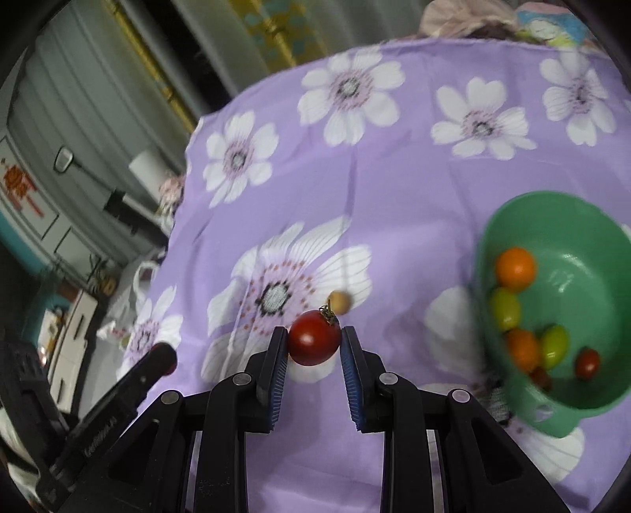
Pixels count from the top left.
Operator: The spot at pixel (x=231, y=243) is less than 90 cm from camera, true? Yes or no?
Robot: yes
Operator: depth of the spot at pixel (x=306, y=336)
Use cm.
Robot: around 11.5 cm
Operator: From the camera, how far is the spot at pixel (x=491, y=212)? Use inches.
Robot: around 9.4 in
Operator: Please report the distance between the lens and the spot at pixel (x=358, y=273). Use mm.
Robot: around 274 mm
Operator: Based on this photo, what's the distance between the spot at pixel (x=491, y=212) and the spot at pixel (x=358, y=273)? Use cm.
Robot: around 19.0 cm
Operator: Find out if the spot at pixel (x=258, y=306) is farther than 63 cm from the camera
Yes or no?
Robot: no
